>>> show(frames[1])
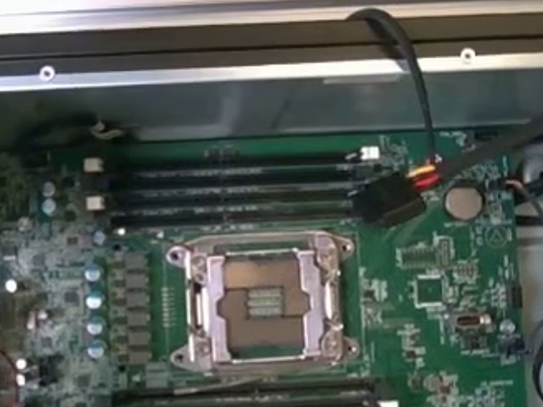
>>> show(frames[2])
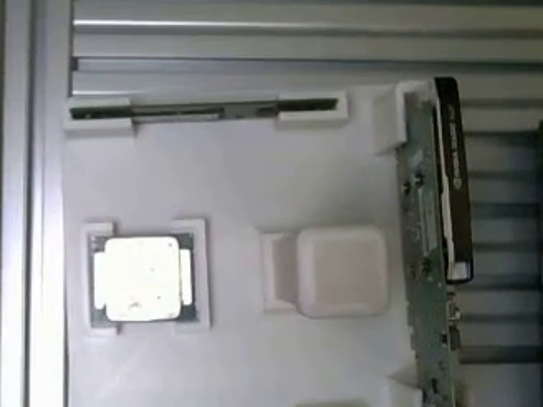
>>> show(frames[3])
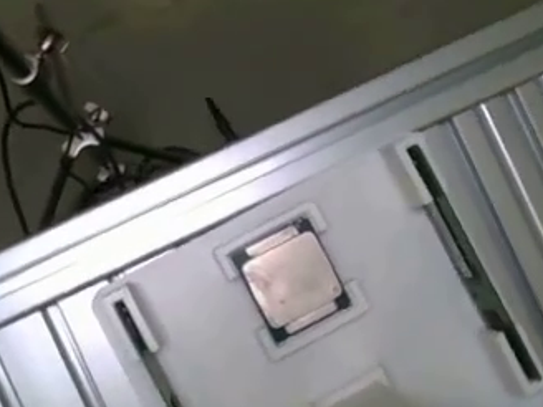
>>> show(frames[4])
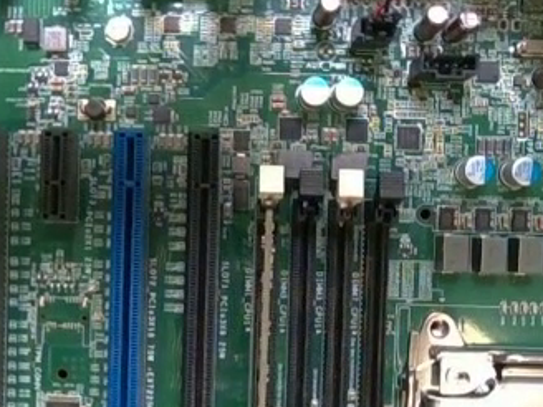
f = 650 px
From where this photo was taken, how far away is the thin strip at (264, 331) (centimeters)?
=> 18.2 cm
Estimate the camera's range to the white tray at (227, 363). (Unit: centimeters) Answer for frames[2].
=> 33.7 cm
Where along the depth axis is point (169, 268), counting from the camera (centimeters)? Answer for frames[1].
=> 35.5 cm
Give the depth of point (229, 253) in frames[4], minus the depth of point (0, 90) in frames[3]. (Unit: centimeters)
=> -100.1 cm
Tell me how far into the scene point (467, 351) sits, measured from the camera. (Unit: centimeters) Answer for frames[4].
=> 18.7 cm
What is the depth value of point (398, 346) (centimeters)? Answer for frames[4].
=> 18.8 cm
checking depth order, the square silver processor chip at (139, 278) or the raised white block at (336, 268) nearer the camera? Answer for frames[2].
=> The raised white block
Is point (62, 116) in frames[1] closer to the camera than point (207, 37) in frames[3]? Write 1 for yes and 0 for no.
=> 1
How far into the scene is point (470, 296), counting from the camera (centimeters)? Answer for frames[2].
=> 36.7 cm
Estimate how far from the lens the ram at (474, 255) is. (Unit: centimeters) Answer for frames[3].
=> 33.5 cm
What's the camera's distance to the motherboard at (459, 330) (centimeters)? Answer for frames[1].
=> 36.7 cm
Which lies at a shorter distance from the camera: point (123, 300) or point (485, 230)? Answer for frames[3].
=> Point (123, 300)
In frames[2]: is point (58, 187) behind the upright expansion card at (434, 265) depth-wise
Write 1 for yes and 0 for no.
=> 1
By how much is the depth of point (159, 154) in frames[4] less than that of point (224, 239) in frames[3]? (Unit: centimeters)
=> 15.7 cm
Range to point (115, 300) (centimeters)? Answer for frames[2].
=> 32.1 cm
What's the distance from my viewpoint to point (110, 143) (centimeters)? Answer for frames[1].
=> 35.7 cm
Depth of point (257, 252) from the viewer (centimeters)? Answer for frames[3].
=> 33.3 cm
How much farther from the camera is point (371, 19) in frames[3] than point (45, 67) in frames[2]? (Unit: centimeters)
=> 93.8 cm
